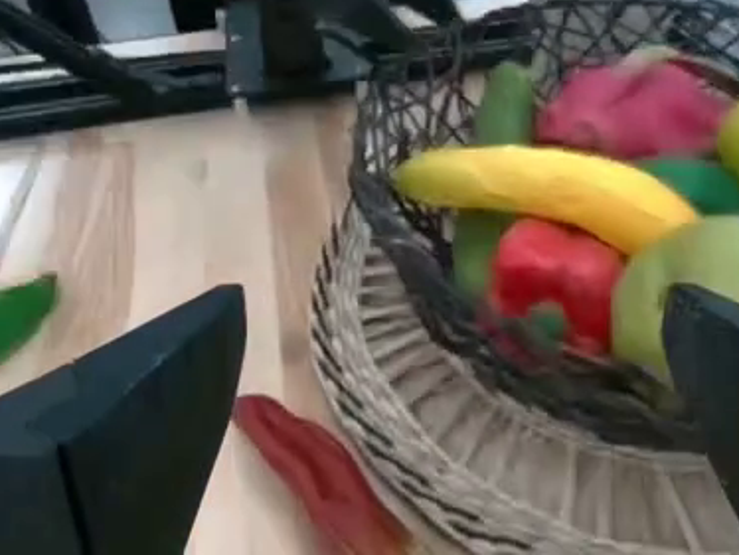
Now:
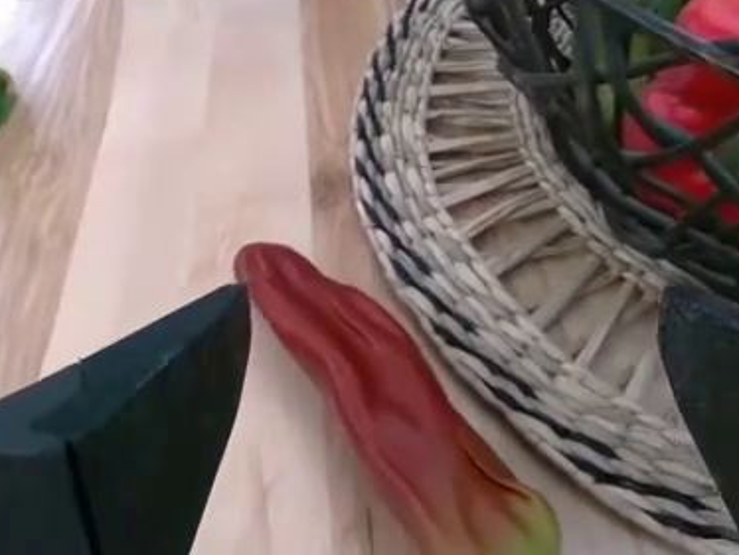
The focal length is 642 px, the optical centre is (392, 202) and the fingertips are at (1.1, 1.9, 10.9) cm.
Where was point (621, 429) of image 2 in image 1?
[484, 504]
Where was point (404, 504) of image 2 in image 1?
out of view
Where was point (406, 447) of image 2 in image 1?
[346, 521]
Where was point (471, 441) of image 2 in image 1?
[384, 515]
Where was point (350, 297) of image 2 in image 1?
[311, 429]
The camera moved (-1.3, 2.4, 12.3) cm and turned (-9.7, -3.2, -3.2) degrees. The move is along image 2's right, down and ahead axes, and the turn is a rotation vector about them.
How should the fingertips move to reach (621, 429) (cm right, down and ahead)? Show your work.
Same point in image 1: (484, 504)
Lens distortion: small
With the camera's turn undone = (484, 504) rotated by (9.7, 3.2, 3.2) degrees = (501, 387)
Parallax in x = 501 - 621 = -120 px
Pixels from centre = 501 - 392 = 109 px
Depth = (focal length * move right - pixels from centre * move ahead) / parallax = (642 * (-1.3) - 109 * 12.3) / (-120) = (-834.6 - 1340.7) / (-120) = -2175.3 / (-120) = 18.1 cm
Right of the camera = (x - centre x) * depth / focal length = (621 - 392) * 18.1 / 642 = 6.5 cm
Down from the camera = (y - centre y) * depth / focal length = (429 - 202) * 18.1 / 642 = 6.4 cm
From the fingertips = (right, down, depth) - fingertips = (6.5, 6.4, 18.1) - (1.1, 1.9, 10.9) = (5.4, 4.5, 7.2) cm
Between the fingers? no
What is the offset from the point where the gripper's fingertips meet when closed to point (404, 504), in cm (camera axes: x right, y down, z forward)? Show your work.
Same point in image 1: out of view, so can't triangulate
Depth by eye: about 15.0 cm
Right of the camera = (x - centre x) * depth / focal length = (404 - 392) * 15.0 / 642 = 0.3 cm
Down from the camera = (y - centre y) * depth / focal length = (504 - 202) * 15.0 / 642 = 7.1 cm
From the fingertips = (right, down, depth) - fingertips = (0.3, 7.1, 15.0) - (1.1, 1.9, 10.9) = (-0.8, 5.2, 4.1) cm
Between the fingers? no
